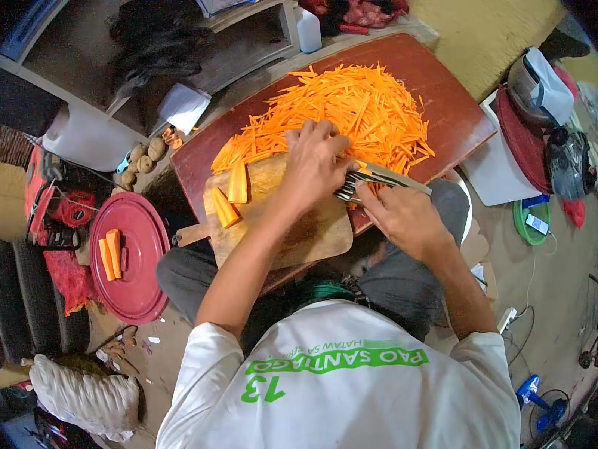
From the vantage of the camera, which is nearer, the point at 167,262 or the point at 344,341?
the point at 344,341

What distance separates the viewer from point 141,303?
58.5cm

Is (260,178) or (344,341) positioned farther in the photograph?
(260,178)

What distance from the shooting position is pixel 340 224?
1.466ft

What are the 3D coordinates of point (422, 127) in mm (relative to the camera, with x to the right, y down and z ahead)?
(303, -240, 467)

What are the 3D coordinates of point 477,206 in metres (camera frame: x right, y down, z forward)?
(0.820, -0.094, 0.815)

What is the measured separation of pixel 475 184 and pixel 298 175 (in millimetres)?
945

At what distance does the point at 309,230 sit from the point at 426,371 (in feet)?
1.07

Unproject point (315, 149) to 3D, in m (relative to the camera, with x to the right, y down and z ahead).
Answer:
(0.023, -0.103, 0.301)

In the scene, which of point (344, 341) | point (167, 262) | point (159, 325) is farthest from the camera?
point (159, 325)

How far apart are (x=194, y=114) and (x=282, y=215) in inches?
20.95

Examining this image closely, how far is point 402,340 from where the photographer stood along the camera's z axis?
28.2 cm

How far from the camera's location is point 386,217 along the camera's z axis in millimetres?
294

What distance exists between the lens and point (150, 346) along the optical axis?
3.070 ft

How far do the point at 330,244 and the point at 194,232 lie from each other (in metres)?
0.31

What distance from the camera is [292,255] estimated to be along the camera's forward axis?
1.483 ft

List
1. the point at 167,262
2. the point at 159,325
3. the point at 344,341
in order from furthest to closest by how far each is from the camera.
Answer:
the point at 159,325
the point at 167,262
the point at 344,341

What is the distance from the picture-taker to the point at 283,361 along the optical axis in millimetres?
272

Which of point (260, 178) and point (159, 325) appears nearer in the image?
point (260, 178)

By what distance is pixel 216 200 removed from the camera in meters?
0.47

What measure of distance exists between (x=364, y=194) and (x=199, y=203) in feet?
1.26

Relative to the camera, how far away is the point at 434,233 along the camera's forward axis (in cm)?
28.9

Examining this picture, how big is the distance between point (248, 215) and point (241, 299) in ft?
0.67
